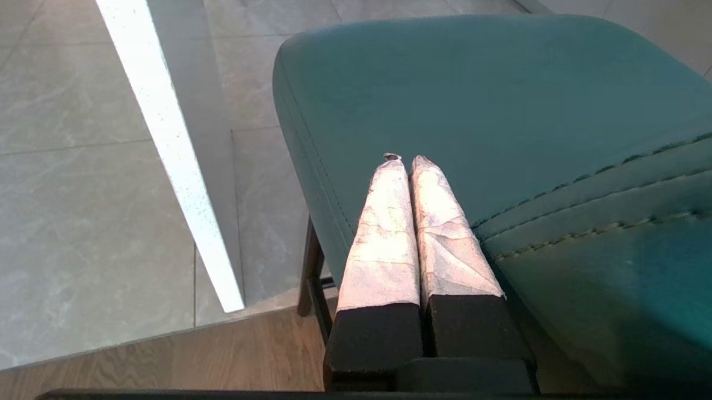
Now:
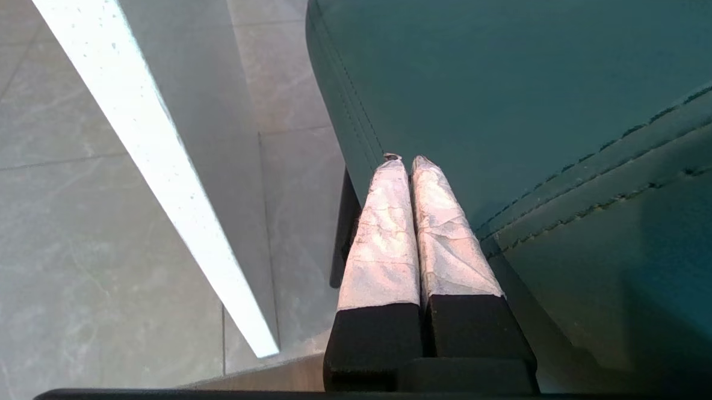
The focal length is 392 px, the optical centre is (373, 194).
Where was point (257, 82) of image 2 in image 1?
[231, 86]
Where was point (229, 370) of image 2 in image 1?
[198, 323]
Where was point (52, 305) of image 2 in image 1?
[35, 271]
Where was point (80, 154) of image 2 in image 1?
[63, 145]
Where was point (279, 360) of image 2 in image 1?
[244, 314]
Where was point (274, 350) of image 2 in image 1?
[240, 307]
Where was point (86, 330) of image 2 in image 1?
[68, 291]
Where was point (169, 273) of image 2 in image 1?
[145, 245]
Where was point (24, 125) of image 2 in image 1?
[8, 118]
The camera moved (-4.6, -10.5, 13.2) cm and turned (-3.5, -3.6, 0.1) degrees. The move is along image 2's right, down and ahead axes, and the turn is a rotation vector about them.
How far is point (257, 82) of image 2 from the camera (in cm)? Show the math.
Same point in image 1: (231, 86)
Lens distortion: small
With the camera's turn undone = (231, 86) rotated by (3.5, 3.6, -0.1) degrees = (256, 63)
Disparity in y = 63 - 82 = -19 px
Pixels from centre = 63 - 194 = -131 px
Depth = (focal length * move down - pixels from centre * move ahead) / disparity = (392 * (-10.5) - (-131) * 13.2) / (-19) = (-4116 - (-1729.2)) / (-19) = -2386.8 / (-19) = 125.6 cm
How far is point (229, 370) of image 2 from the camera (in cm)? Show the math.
Same point in image 1: (198, 323)
Lens distortion: small
With the camera's turn undone = (198, 323) rotated by (3.5, 3.6, -0.1) degrees = (230, 294)
Disparity in y = 294 - 370 = -76 px
Pixels from centre = 294 - 194 = 100 px
Depth = (focal length * move down - pixels from centre * move ahead) / disparity = (392 * (-10.5) - 100 * 13.2) / (-76) = (-4116 - 1320) / (-76) = -5436 / (-76) = 71.5 cm
